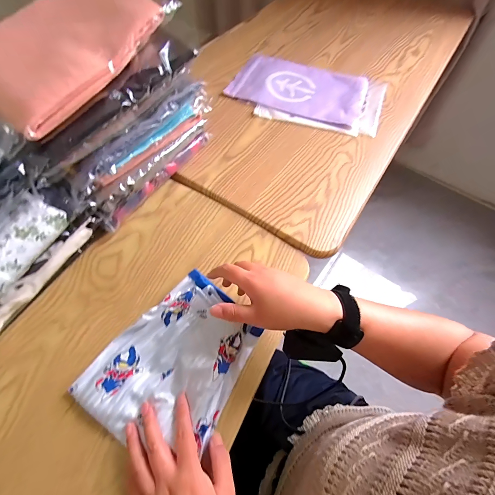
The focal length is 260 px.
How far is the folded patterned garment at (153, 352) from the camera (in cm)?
32.5
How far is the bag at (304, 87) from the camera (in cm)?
64.5
